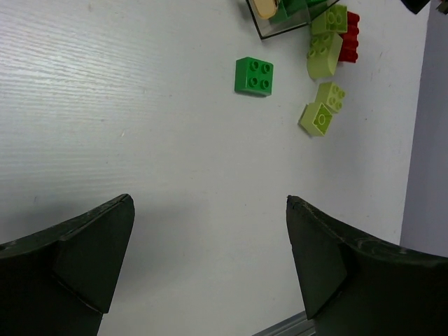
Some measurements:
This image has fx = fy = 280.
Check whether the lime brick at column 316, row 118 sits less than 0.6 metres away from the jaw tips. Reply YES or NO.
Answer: YES
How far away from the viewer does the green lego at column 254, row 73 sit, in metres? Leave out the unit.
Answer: 0.282
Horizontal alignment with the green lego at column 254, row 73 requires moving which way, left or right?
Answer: right
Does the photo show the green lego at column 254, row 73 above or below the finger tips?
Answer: above
